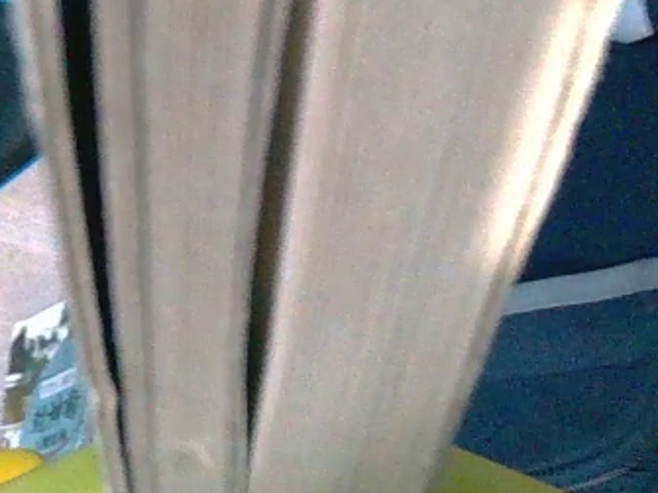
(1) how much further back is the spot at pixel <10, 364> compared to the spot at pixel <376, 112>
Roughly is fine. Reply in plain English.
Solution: 59 cm.
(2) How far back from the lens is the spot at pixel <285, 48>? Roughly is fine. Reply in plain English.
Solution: Roughly 4 cm from the viewpoint.
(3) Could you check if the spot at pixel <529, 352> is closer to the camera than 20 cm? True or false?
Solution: false
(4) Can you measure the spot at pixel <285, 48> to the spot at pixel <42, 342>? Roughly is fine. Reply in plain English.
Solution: Just about 61 cm.
